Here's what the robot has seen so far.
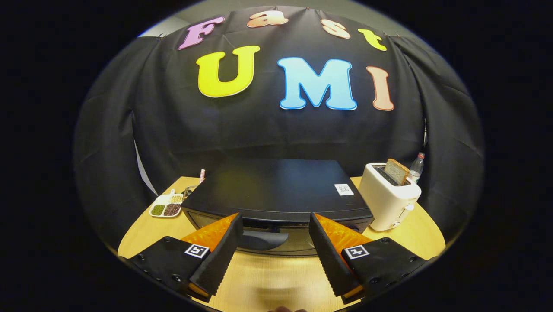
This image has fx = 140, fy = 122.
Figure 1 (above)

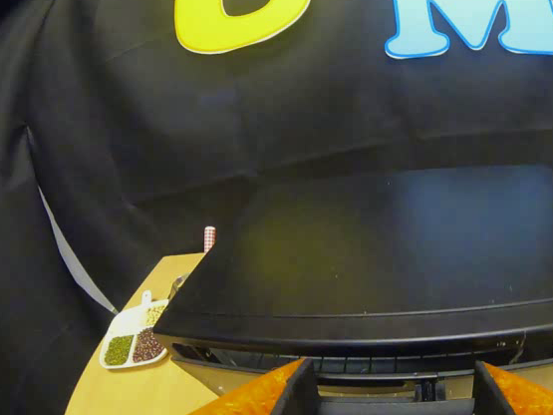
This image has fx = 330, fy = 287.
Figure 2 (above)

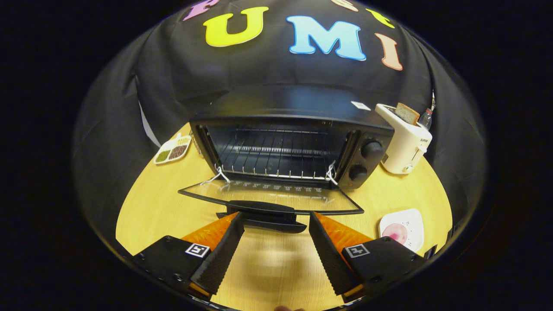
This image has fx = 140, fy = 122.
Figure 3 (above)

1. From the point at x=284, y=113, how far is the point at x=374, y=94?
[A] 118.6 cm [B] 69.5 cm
B
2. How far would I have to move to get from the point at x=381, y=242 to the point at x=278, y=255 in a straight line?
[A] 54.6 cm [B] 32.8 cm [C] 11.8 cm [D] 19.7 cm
D
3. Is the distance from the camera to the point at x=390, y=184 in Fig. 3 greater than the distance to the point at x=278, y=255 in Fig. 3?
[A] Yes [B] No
A
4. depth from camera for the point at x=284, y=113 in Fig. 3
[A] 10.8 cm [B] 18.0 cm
B
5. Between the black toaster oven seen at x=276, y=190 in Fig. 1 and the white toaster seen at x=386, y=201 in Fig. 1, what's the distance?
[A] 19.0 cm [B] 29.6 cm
B
